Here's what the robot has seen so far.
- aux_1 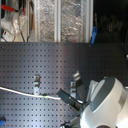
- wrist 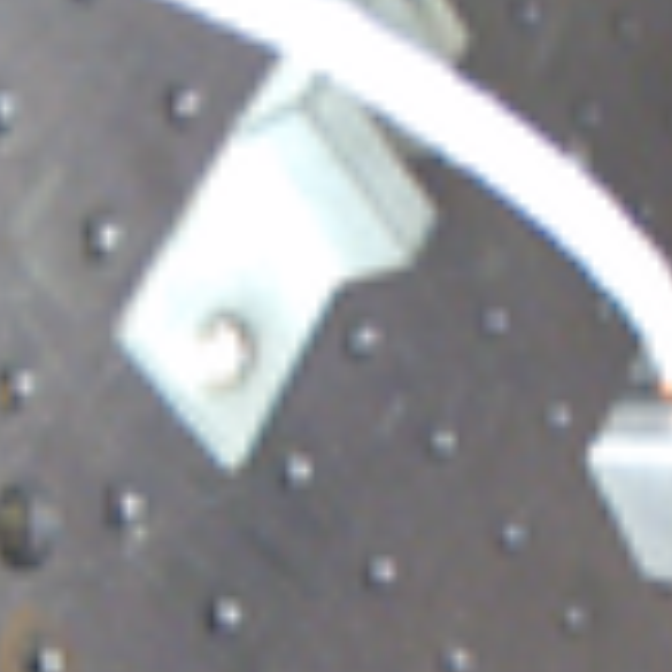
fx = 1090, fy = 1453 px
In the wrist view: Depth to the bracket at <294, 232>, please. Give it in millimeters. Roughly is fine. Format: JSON {"answer_mm": 206}
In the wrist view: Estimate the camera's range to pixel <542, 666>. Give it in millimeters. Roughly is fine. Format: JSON {"answer_mm": 239}
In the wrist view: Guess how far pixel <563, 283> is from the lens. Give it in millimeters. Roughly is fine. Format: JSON {"answer_mm": 248}
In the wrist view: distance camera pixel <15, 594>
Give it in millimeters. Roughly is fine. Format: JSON {"answer_mm": 175}
